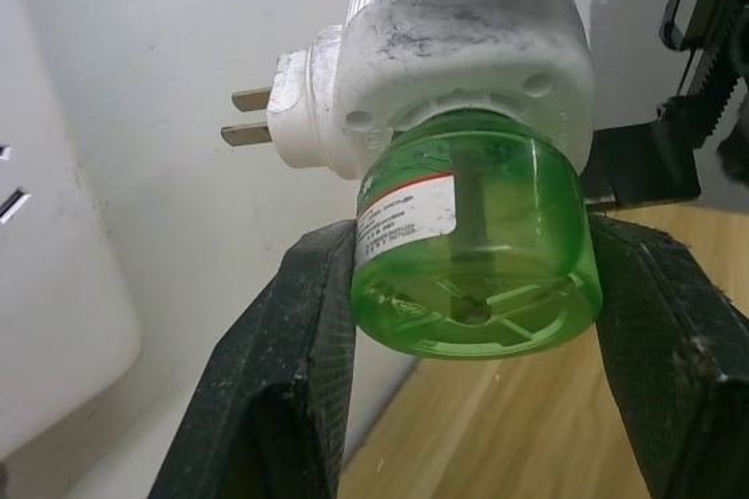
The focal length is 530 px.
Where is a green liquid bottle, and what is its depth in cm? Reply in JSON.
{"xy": [476, 269], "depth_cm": 7.2}
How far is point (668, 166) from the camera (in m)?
0.124
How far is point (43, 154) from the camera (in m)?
0.133
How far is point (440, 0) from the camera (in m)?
0.089
